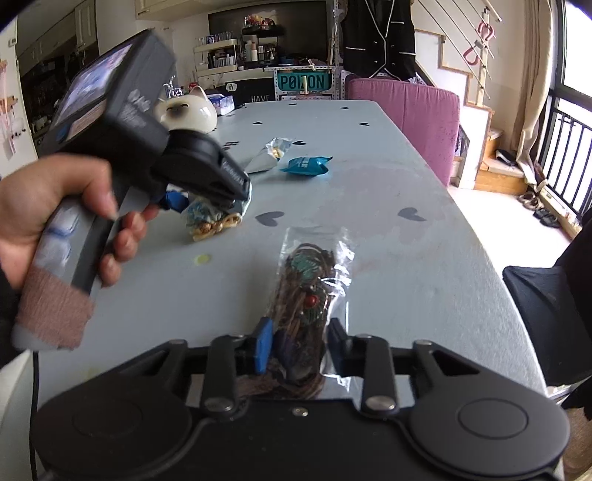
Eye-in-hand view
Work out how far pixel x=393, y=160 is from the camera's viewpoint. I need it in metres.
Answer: 0.403 m
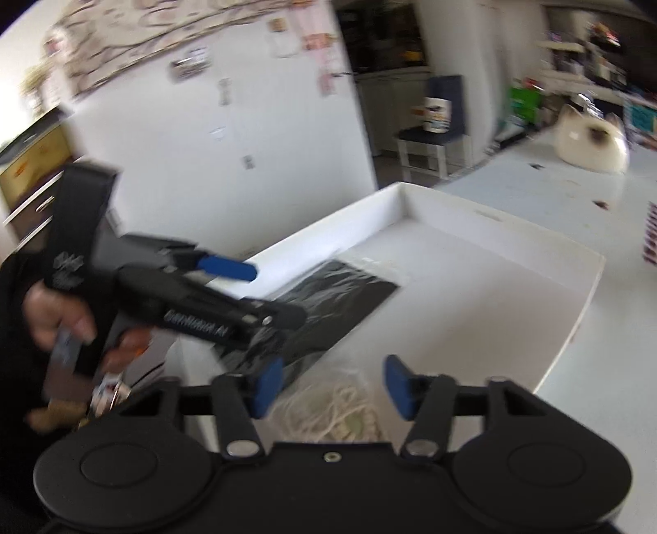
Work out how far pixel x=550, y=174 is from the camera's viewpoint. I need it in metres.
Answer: 0.439 m
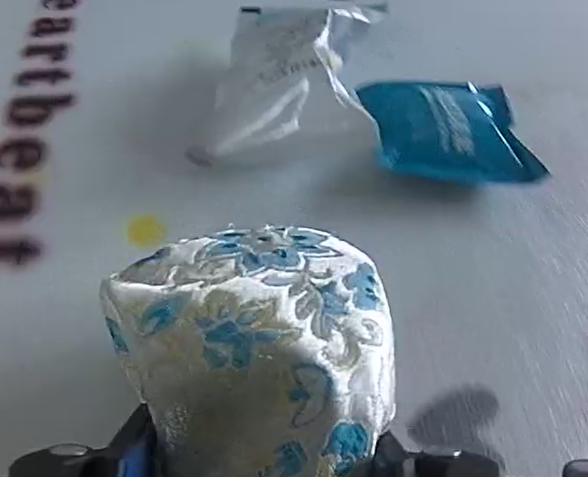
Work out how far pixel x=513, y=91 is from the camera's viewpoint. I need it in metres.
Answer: 0.304 m
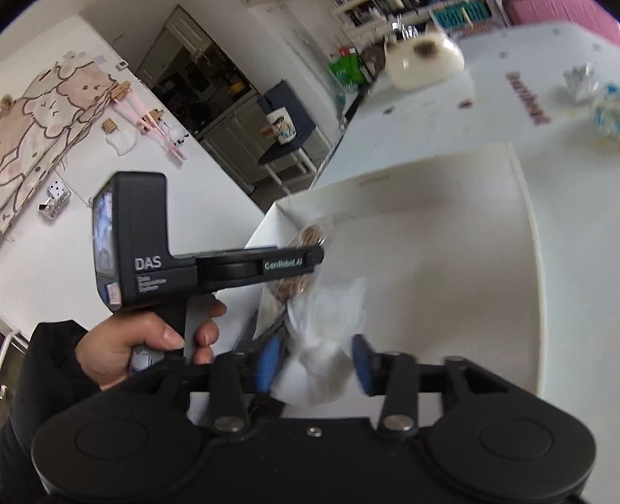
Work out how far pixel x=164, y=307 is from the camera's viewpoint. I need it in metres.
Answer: 0.162 m
